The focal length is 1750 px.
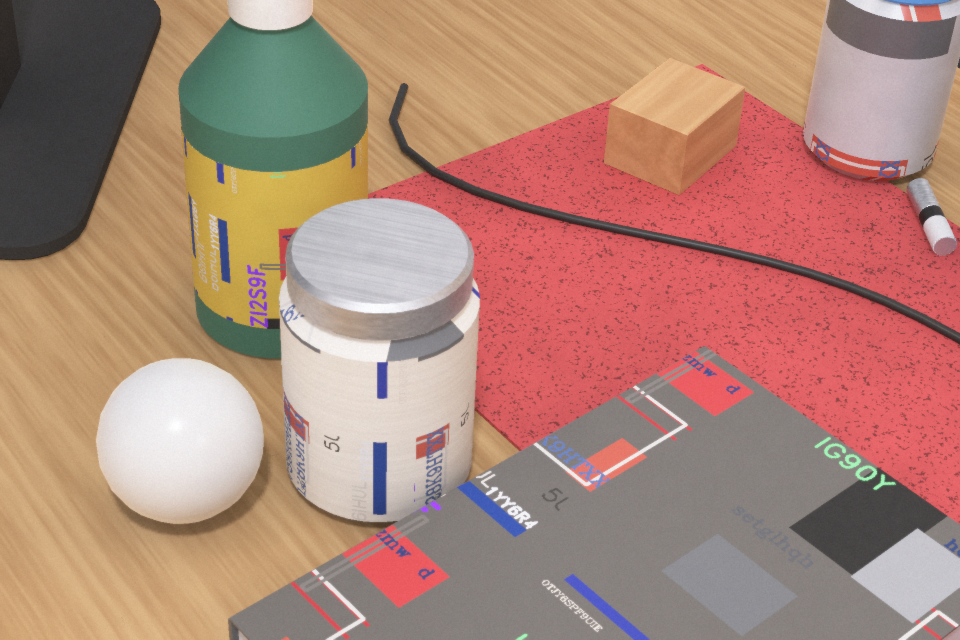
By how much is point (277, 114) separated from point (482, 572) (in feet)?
0.578

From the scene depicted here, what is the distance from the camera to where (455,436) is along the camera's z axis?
1.963 feet

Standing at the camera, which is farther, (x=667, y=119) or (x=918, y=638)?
(x=667, y=119)

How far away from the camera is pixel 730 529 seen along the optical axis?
0.588m

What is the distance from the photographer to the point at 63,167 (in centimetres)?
75.8

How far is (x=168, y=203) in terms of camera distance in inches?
29.81

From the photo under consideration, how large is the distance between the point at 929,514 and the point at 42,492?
310mm

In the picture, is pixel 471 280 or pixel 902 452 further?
pixel 902 452

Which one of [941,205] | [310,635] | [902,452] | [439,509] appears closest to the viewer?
[310,635]

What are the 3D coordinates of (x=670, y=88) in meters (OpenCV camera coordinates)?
(0.085, -0.104, 0.782)

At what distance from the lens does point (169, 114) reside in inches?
31.97

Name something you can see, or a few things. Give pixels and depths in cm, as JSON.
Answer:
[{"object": "battery", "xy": [931, 217], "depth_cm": 75.2}, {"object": "ball", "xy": [180, 440], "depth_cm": 57.3}]

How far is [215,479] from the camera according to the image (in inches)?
22.82

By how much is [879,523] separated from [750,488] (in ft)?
0.147

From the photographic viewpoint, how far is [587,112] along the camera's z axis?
82.5cm

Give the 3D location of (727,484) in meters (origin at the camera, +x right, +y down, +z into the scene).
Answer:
(0.086, 0.057, 0.605)

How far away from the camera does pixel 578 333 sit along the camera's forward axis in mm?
697

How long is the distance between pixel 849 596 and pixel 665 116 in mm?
269
